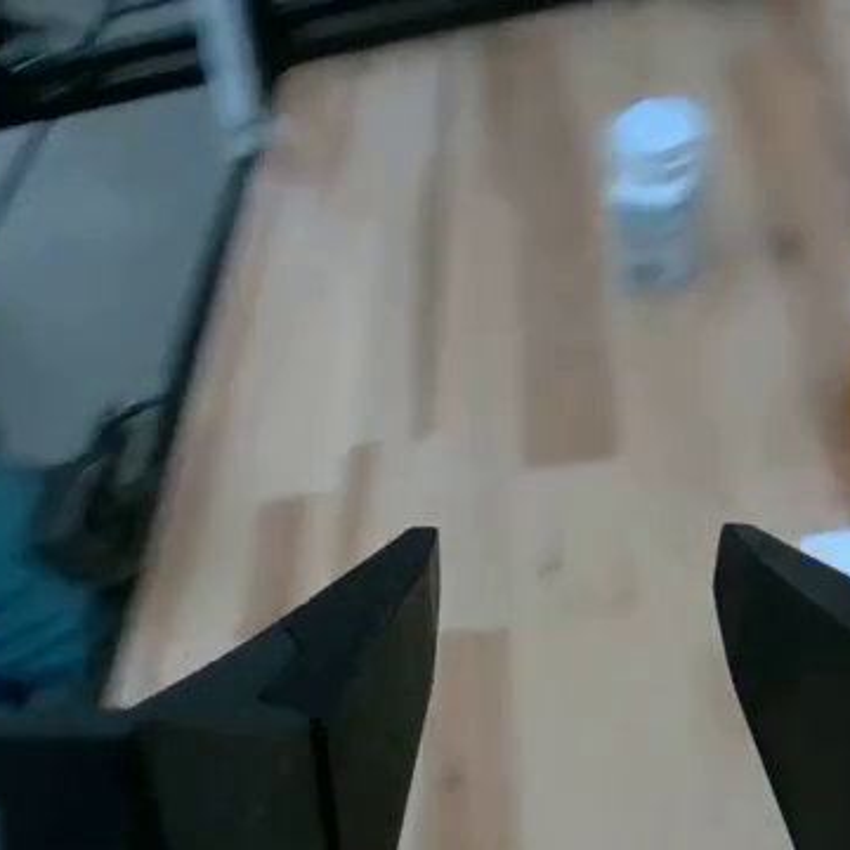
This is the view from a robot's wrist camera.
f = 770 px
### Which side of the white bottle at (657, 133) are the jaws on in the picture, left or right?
left

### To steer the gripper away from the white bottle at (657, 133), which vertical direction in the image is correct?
down

